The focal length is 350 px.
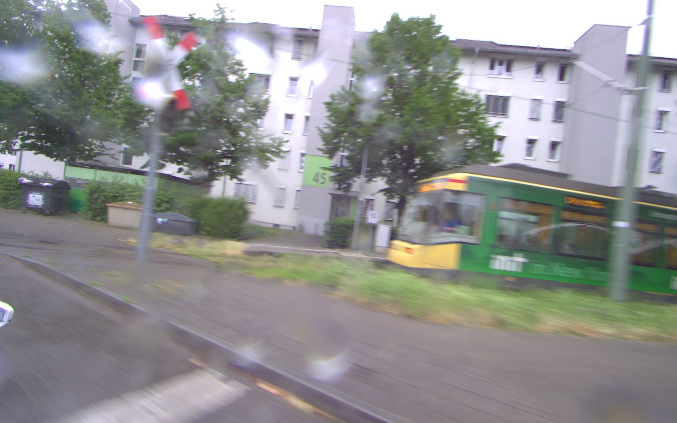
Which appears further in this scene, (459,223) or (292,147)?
(292,147)

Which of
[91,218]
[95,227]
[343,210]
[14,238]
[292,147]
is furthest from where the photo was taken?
[343,210]

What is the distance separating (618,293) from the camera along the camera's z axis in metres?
8.28

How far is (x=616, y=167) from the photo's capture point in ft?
77.5

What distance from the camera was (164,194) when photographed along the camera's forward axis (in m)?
14.0

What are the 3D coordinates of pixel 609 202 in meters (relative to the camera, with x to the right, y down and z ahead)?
(7.40, -0.48, 9.53)

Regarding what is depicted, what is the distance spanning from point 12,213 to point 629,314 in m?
20.3

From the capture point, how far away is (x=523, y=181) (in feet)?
30.1

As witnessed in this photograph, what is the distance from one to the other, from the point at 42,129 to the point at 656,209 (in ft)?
83.1

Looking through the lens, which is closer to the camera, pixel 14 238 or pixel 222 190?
pixel 14 238

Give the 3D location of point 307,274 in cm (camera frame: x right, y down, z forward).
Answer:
(-71, 110, 749)

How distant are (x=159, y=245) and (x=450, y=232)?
26.9 ft

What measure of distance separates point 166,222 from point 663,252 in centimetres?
1595

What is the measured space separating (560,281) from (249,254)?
28.8 feet

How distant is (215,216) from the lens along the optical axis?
14.0 metres

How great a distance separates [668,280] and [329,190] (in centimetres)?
1503

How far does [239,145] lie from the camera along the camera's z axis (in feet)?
57.4

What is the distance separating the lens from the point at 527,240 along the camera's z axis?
29.9 feet

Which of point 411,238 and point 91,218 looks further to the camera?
point 91,218

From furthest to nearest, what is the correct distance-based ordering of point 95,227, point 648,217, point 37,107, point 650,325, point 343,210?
1. point 343,210
2. point 37,107
3. point 95,227
4. point 648,217
5. point 650,325

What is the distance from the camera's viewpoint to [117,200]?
1371cm

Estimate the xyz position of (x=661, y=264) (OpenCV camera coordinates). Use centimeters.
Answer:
(911, 120, 986)

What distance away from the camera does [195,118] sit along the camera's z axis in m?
15.7
